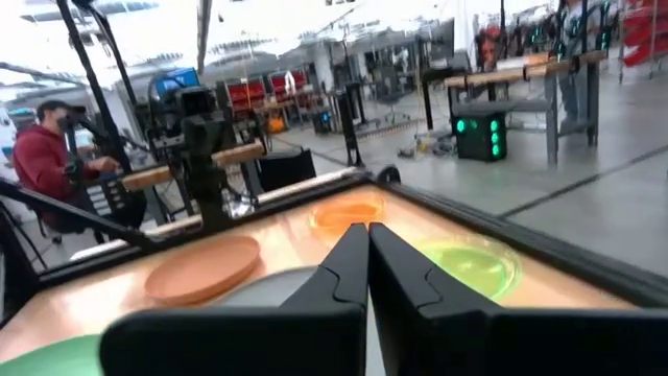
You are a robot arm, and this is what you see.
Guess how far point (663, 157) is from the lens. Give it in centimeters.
Approximately 293.2 centimeters
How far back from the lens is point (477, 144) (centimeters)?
Approximately 385.9 centimeters
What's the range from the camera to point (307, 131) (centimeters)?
Approximately 551.3 centimeters
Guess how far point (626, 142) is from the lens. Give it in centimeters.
Approximately 342.5 centimeters
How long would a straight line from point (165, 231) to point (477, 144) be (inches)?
Approximately 147.4 inches
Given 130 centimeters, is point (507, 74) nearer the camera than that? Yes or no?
No
